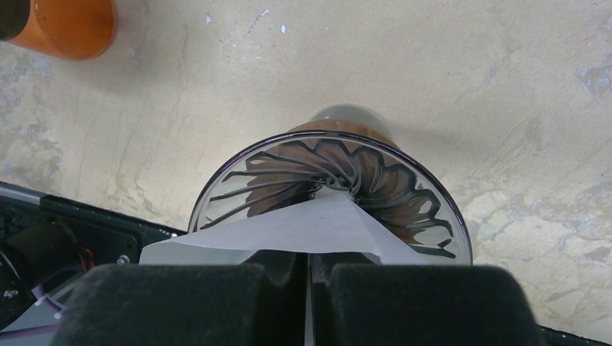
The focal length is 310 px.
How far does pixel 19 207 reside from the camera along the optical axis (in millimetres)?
368

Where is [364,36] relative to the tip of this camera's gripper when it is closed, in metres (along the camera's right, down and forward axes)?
(0.048, -0.140, 0.125)

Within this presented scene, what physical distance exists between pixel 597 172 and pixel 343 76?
0.247 m

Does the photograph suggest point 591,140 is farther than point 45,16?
Yes

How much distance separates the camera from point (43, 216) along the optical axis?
1.203ft

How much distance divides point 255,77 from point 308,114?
62mm

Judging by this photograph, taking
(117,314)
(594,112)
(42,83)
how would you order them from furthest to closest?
(42,83)
(594,112)
(117,314)

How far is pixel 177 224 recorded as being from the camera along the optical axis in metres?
0.359

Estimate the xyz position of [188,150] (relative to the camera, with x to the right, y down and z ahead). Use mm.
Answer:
(-131, -29, 329)

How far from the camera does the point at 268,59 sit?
29.2 centimetres

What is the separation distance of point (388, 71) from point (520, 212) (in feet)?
0.614

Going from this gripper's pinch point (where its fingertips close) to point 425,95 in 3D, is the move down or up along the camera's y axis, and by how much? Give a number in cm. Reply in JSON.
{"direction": "up", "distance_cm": 9.0}

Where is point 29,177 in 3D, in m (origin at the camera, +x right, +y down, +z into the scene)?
(-0.335, -0.001, 0.367)

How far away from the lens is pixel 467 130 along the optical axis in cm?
28.7

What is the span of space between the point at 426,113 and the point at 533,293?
0.225 metres

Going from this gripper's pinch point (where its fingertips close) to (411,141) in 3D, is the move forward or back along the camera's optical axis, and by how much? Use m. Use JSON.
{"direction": "forward", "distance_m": 0.147}

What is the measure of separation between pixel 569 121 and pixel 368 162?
25.3 centimetres

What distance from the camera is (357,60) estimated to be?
0.282 m

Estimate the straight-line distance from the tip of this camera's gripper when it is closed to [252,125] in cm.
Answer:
18.5

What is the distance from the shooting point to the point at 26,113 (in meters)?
0.342

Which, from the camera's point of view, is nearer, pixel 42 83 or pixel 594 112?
pixel 594 112

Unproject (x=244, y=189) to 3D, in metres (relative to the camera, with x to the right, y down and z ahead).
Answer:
(-0.029, 0.005, 0.134)

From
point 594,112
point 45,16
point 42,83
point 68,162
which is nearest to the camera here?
point 45,16

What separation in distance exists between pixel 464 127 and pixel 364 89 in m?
0.098

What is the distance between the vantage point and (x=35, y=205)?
0.370 meters

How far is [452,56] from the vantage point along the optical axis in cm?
27.1

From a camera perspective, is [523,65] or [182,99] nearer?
[523,65]
